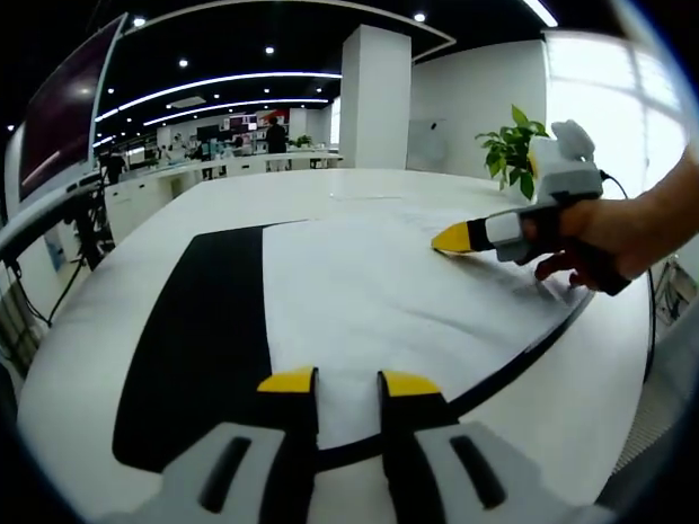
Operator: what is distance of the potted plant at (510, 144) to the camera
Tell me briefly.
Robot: Its depth is about 25.3 inches.
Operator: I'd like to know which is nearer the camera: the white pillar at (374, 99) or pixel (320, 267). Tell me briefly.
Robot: Pixel (320, 267) is nearer.
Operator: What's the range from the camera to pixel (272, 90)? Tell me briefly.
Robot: About 195.2 inches.
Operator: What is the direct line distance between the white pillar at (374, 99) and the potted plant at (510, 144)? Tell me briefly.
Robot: Close to 89.5 inches.
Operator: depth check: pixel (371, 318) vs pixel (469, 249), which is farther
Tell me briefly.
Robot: That's pixel (469, 249).
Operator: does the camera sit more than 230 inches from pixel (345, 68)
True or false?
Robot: false
